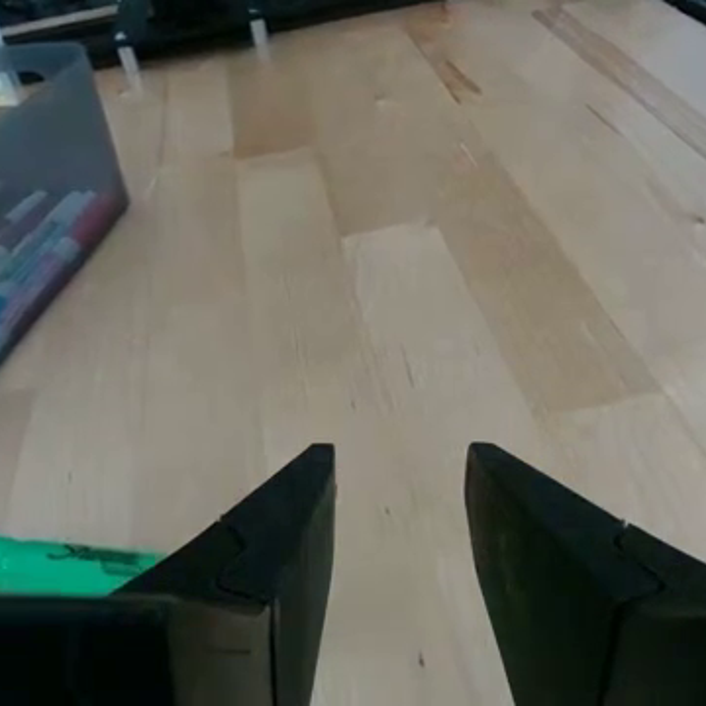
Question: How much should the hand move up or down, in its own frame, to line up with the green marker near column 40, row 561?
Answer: Move 6.4 centimeters down.

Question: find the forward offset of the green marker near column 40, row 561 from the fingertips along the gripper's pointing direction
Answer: Approx. 5.8 centimeters.

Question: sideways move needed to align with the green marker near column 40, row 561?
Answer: 10.1 centimeters left, approximately.

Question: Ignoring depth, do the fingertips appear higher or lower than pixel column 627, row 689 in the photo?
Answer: The fingertips are higher in the photo.

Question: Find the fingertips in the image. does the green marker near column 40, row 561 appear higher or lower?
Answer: The green marker near column 40, row 561 is lower in the image.

